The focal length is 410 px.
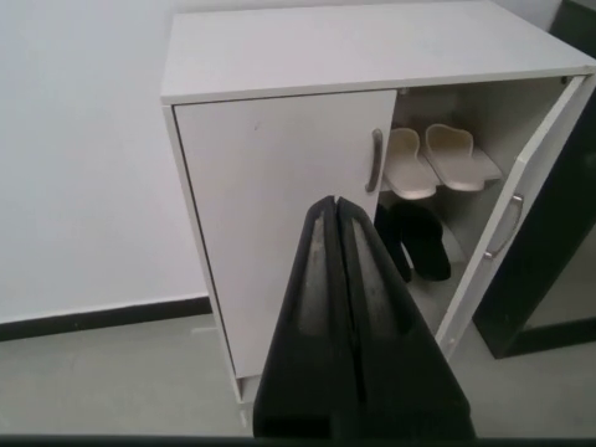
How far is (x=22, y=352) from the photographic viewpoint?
42.52 inches

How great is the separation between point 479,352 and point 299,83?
988 millimetres

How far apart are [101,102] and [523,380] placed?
1.202 metres

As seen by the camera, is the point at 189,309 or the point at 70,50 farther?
the point at 189,309

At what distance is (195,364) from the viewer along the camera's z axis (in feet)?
3.508

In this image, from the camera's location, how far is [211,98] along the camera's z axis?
1.402ft

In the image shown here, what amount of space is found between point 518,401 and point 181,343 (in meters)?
0.906

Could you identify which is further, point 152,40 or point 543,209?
point 543,209

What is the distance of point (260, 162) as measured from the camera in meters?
0.498

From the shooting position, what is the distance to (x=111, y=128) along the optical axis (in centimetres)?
74.6

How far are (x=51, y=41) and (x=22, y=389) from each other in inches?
33.84

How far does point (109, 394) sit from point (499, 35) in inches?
44.29

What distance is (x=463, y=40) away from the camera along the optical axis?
55.3cm

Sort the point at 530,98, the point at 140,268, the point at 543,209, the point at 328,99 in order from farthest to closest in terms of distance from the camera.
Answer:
the point at 140,268
the point at 543,209
the point at 530,98
the point at 328,99

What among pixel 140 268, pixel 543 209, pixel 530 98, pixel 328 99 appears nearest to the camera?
pixel 328 99

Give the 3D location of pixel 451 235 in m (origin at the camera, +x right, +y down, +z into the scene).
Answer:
(0.340, 0.026, 0.894)

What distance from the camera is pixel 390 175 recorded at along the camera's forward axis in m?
0.667

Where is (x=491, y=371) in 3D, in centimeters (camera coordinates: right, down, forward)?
(52.5, 40.3, 108.4)

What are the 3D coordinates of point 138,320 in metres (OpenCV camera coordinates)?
(-0.445, 0.271, 1.127)

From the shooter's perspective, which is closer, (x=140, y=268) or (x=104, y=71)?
(x=104, y=71)

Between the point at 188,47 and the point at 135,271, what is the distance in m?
0.667

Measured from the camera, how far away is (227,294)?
666 mm

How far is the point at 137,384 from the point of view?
3.386 feet
